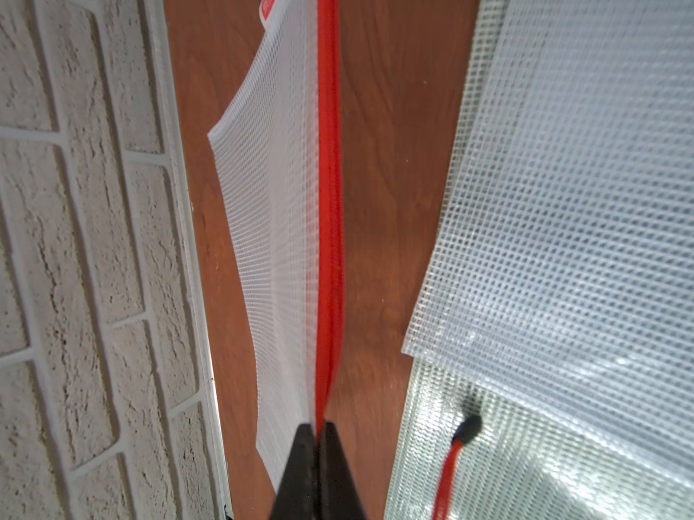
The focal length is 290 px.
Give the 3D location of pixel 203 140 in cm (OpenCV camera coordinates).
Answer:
(-13.8, -10.7, 26.7)

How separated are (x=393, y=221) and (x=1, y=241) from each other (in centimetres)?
28.9

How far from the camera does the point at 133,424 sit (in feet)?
0.909

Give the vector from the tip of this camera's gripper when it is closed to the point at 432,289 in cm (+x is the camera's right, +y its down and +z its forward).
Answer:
(5.4, -3.6, 6.7)

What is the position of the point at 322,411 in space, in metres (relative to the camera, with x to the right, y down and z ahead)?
(-0.008, 0.042, 0.086)

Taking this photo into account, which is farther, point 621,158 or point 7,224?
point 7,224

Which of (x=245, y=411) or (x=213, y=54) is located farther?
(x=245, y=411)

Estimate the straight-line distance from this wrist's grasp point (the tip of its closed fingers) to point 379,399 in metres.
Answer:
0.109

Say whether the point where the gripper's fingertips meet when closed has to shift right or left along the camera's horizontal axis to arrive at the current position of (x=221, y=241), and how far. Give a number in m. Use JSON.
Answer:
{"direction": "left", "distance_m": 0.115}

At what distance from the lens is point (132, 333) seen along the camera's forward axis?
27.3cm

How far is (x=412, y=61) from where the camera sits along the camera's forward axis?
154mm

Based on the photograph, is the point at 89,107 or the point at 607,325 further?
the point at 89,107

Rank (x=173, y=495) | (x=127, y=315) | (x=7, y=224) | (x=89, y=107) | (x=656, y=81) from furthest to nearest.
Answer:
(x=173, y=495) → (x=127, y=315) → (x=89, y=107) → (x=7, y=224) → (x=656, y=81)

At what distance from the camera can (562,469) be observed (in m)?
0.146

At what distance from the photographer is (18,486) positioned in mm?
208

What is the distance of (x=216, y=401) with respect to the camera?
1.067 feet

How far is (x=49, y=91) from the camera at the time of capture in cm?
21.6

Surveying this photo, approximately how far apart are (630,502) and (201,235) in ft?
1.106

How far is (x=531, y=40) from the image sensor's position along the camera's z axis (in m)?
0.128

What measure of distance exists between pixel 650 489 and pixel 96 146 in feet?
1.347

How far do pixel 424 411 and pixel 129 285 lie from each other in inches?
11.18

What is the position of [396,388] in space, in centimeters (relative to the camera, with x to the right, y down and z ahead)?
(3.0, 7.6, 18.6)

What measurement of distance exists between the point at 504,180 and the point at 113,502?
0.419 metres

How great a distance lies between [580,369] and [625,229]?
57mm

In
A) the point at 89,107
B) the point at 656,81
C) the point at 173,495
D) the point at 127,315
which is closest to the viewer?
the point at 656,81

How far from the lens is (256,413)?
0.939 feet

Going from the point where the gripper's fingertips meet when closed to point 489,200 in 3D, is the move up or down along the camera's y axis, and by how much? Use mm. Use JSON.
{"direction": "up", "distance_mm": 77}
